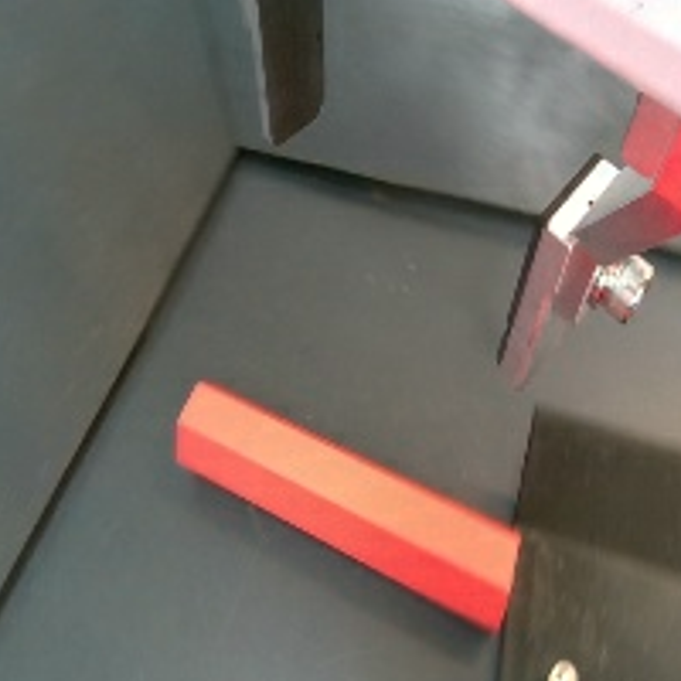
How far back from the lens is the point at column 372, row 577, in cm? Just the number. 23.3
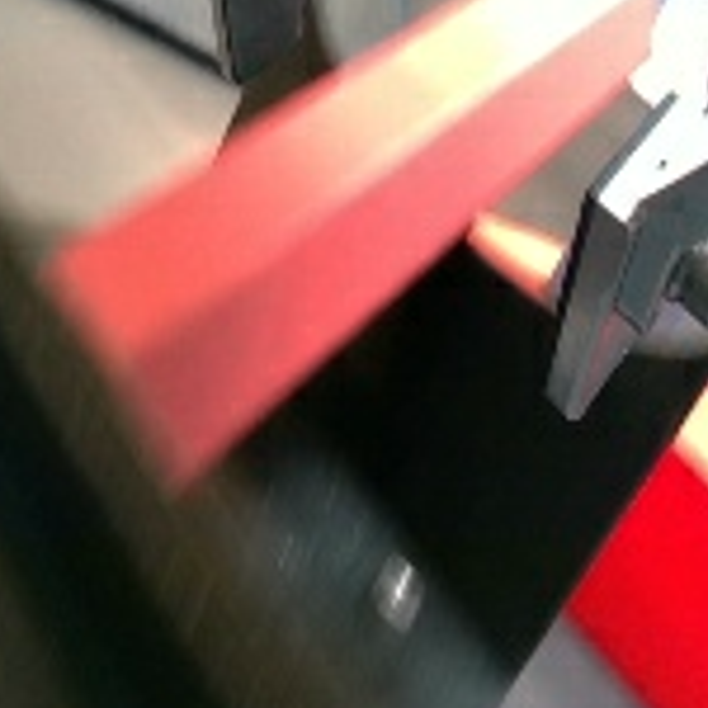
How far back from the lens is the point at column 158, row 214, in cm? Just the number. 10.5
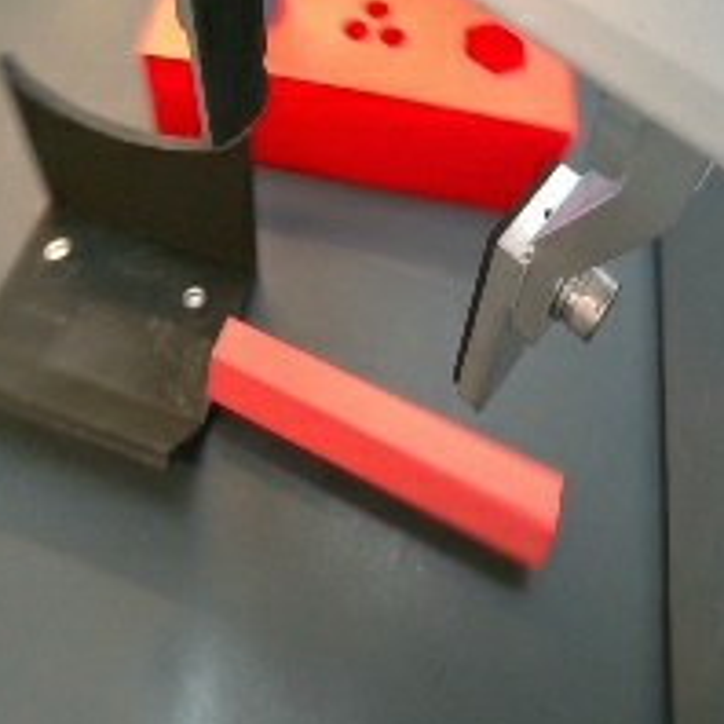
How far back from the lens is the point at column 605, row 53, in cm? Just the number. 6.8
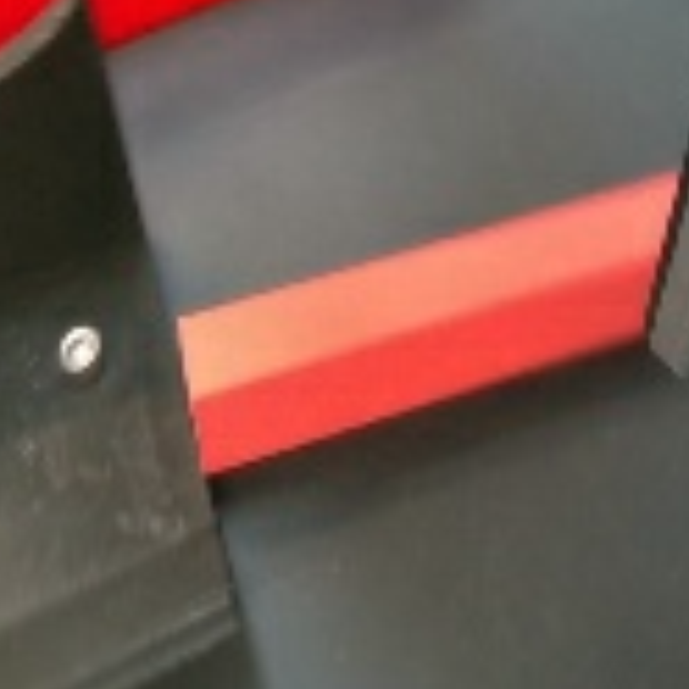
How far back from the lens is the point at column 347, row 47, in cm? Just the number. 28.7
